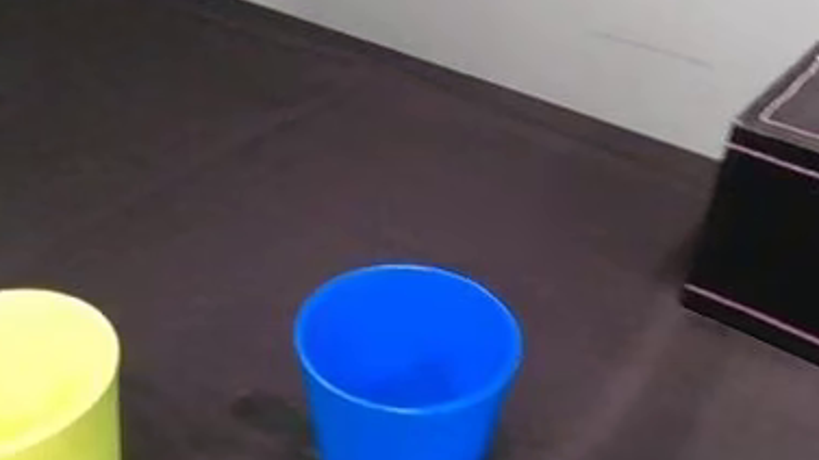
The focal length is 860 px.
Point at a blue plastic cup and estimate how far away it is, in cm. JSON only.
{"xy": [411, 348], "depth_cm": 28.4}
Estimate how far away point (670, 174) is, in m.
0.500
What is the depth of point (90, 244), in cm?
40.4
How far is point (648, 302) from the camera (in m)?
0.399
